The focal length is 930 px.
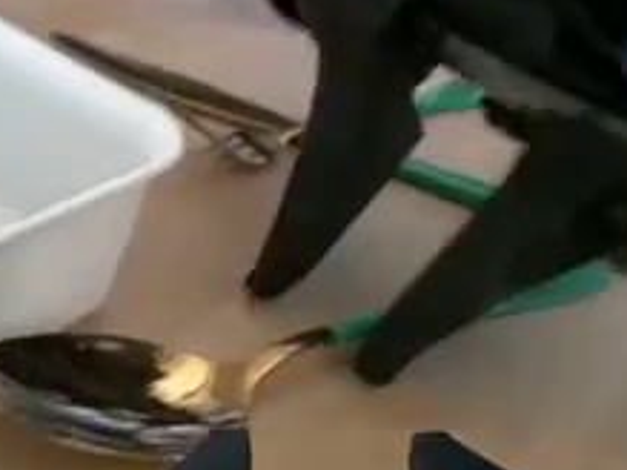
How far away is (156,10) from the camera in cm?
40.0

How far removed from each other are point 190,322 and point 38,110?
0.210 ft

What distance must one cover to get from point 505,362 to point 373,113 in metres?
0.07

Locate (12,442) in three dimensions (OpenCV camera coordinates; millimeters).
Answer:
(-62, 43, 184)

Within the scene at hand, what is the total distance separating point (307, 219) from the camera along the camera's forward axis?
0.24 m

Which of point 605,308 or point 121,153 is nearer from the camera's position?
point 121,153

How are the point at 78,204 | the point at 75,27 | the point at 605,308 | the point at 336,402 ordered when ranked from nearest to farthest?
the point at 78,204 < the point at 336,402 < the point at 605,308 < the point at 75,27

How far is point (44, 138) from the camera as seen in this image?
0.23 metres

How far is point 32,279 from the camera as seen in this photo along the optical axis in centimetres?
18.3

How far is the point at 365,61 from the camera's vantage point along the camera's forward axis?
23.5 cm

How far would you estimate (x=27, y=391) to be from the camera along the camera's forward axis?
0.576 ft

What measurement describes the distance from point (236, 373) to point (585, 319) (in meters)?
0.11

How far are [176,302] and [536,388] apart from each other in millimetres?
96

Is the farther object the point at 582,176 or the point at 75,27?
the point at 75,27

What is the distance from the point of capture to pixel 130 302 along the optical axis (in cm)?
23.2

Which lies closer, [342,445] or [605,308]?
[342,445]

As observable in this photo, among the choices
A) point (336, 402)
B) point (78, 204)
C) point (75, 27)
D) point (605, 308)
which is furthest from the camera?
point (75, 27)

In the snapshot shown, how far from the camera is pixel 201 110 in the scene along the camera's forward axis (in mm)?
331

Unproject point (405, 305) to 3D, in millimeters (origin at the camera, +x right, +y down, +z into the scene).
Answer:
(21, 17, 225)

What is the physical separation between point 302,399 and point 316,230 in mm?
48

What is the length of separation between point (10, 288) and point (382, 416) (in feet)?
0.30

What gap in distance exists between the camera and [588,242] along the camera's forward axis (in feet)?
0.76

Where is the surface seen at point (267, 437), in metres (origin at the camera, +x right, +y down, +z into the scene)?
(-0.011, 0.045, 0.205)
